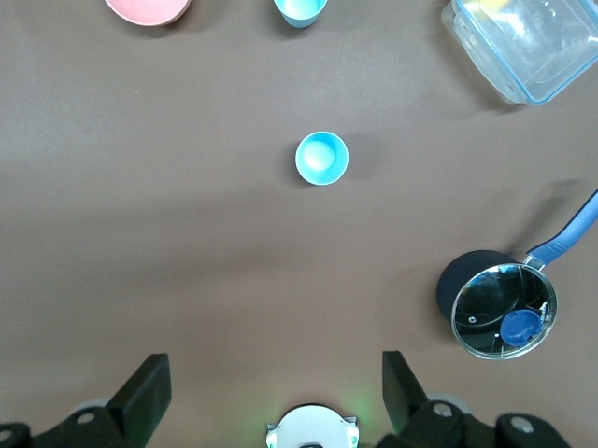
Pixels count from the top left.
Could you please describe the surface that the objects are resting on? They are resting on a smooth, plain, greyish-brown surface.
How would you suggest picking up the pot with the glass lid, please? Please grip it firmly by its long blue handle and keep it level so the lid does not slide off.
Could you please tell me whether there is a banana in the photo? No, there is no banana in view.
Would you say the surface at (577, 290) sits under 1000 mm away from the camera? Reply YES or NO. YES
